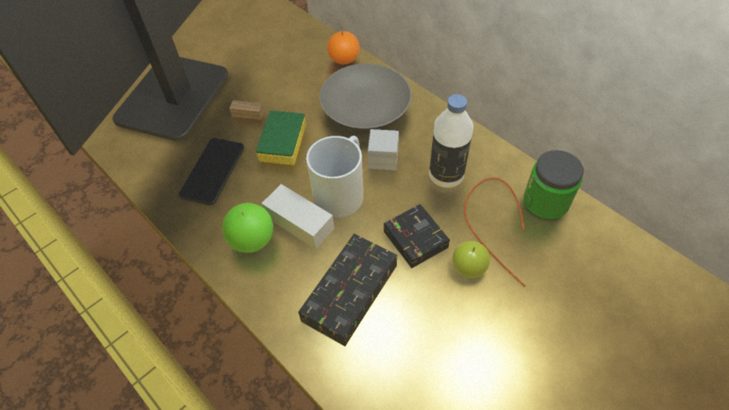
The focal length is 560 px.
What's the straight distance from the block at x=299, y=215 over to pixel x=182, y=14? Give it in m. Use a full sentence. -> The 3D distance between the block at x=299, y=215 and pixel x=182, y=14 comes to 0.516 m.
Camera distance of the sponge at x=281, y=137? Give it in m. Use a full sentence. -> The sponge at x=281, y=137 lies at roughly 1.057 m from the camera.
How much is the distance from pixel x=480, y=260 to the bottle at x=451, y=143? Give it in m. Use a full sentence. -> The actual distance between pixel x=480, y=260 and the bottle at x=451, y=143 is close to 0.199 m.
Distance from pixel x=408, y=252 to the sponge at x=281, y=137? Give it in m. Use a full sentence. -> The sponge at x=281, y=137 and pixel x=408, y=252 are 0.341 m apart.
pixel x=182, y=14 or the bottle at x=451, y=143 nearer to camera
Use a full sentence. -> Between pixel x=182, y=14 and the bottle at x=451, y=143, the one closer to the camera is the bottle at x=451, y=143.
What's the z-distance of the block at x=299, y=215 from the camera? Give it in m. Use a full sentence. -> The camera depth at the block at x=299, y=215 is 0.939 m.
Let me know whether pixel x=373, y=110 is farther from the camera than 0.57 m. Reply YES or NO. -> YES
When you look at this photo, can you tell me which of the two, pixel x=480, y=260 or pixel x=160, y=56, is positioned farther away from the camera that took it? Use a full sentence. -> Comparing pixel x=480, y=260 with pixel x=160, y=56, the object at greater depth is pixel x=160, y=56.
